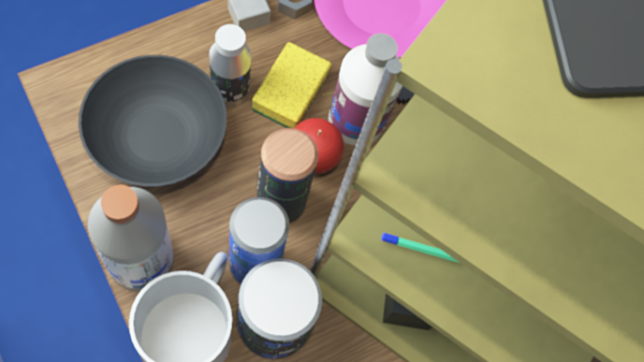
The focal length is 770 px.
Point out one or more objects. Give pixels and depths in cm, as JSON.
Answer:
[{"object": "bottle", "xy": [131, 236], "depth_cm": 65.1}, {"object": "sponge", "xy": [291, 86], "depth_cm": 85.1}]

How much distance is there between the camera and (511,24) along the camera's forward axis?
395mm

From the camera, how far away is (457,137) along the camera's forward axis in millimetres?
535

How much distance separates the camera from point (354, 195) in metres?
0.841

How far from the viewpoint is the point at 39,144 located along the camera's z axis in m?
1.623

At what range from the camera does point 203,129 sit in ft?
2.747

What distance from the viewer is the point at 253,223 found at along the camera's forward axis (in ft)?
2.216

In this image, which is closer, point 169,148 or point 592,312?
point 592,312

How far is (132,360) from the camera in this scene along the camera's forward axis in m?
1.478

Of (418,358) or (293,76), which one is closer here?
(418,358)

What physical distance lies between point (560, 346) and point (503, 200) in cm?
18.7

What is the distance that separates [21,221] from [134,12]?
554mm

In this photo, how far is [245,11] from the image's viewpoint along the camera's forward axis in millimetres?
881

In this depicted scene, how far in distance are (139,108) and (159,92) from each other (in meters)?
0.030

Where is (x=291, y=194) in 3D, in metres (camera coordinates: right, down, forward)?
(-0.029, 0.013, 0.732)

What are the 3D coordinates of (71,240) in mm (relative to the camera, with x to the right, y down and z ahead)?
(-514, 123, 1553)

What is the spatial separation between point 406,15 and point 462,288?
40.7 centimetres
